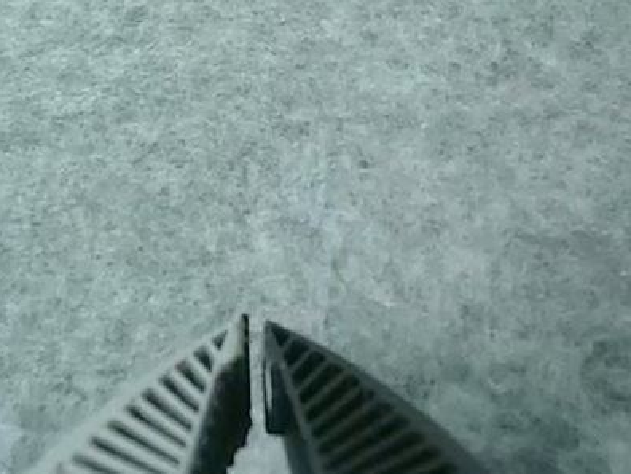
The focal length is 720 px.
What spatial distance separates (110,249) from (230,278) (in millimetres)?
39

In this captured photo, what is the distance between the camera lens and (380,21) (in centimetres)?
24.6

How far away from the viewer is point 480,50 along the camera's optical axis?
0.23m

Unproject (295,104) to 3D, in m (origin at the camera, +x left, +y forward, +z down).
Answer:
(0.006, 0.232, -0.043)

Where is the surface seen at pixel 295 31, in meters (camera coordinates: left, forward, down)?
(0.007, 0.248, -0.071)

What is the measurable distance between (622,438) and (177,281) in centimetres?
12.0

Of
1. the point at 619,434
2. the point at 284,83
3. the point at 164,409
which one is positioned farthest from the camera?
the point at 284,83

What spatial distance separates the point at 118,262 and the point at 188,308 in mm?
28

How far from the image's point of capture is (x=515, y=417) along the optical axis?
0.577ft

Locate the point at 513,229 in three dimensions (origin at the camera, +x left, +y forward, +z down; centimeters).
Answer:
(-5.5, 19.9, -0.2)

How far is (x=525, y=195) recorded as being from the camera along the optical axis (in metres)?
0.20

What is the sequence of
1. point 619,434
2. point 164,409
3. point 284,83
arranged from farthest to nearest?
1. point 284,83
2. point 619,434
3. point 164,409

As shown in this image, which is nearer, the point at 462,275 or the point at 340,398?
the point at 340,398

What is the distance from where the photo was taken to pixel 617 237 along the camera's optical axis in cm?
20.0

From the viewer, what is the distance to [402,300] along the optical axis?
0.19 meters

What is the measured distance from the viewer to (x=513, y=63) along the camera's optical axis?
23.1cm

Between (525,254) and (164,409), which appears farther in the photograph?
(525,254)

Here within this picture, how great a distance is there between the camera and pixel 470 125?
0.22 m

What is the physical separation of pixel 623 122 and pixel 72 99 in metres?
0.18

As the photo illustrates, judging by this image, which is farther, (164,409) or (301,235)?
(301,235)

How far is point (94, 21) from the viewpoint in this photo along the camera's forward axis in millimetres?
261

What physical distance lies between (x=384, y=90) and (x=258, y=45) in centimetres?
4.8

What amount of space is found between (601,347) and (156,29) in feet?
0.59
